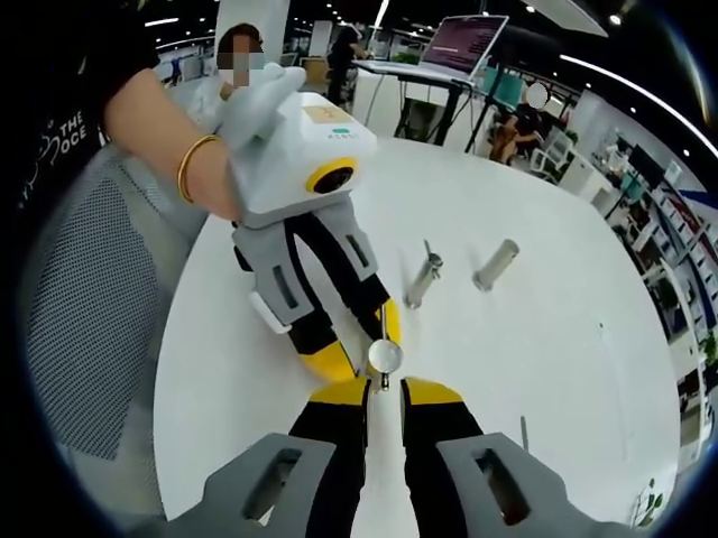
1. What's the z-distance of the spot at pixel (534, 222) from the camera, in cm? Tell me briefly.
37.6 centimeters or so.
2. From the camera's point of view, how much farther is the spot at pixel (451, 202) than the spot at pixel (488, 271), in cm? Answer in a sentence.
The spot at pixel (451, 202) sits 11.1 centimeters further back.
3. Distance from camera to the spot at pixel (344, 321): does it exceed 50 centimeters?
No.
